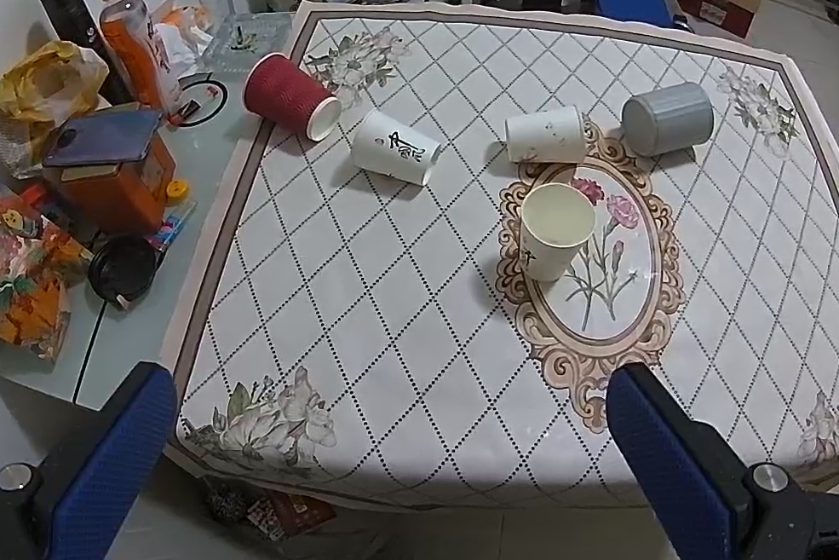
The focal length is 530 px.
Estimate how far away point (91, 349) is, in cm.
51.5
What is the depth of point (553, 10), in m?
1.342
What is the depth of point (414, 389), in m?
0.469
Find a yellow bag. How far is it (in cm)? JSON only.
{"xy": [54, 86], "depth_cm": 53.8}
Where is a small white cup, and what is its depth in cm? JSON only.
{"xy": [556, 213], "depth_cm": 47.3}
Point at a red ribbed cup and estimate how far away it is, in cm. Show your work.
Location: (278, 89)
Endpoints: (274, 122), (310, 75)
Size in the image = sqrt((310 - 274)^2 + (122 - 75)^2) = 59 px
Physical size: about 7.3 cm
Distance = focal length * physical size / size in the image = 530 * 7.3 / 59 = 65.6 cm
